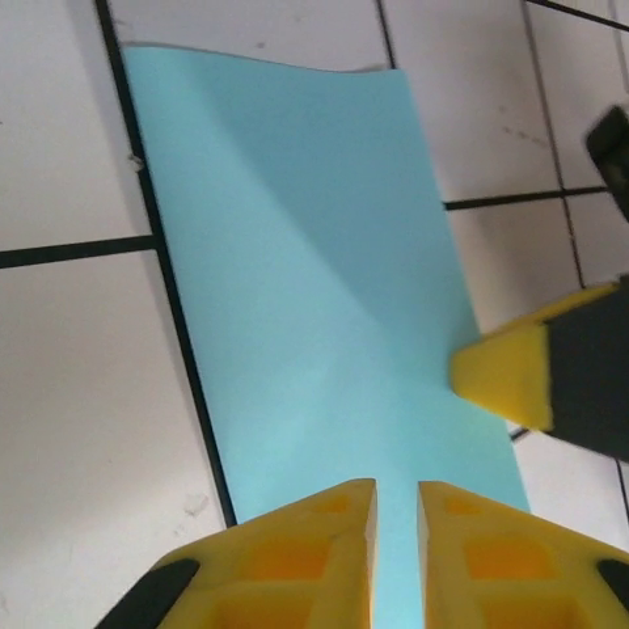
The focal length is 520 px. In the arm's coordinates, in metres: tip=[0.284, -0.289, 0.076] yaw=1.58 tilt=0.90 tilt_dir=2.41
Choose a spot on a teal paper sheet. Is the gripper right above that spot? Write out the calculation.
Teal paper sheet: pixel (325, 300)
Going straight down, the gripper lands at: (238, 468)
Gap right in the picture ≈ 0.026 m
Gap up in the picture ≈ 0.051 m
Picture right, in the arm's axes = (cos(yaw), sin(yaw)) = (cos(1.58), sin(1.58)) = (-0.009, 1.000)
Picture up, in the arm's axes = (-sin(yaw), cos(yaw)) = (-1.000, -0.009)
Move = gap right × picture right + gap up × picture up = 0.026 × (-0.009, 1.000) + 0.051 × (-1.000, -0.009) = (-0.051, 0.026) m
New position = tip + move = (0.284, -0.289) + (-0.051, 0.026) = (0.233, -0.263) m
Distance to move = √((-0.051)² + 0.026²) = 0.057 m
Lined up (within 0.02 m)? 0.057 ≥ 0.02, so no
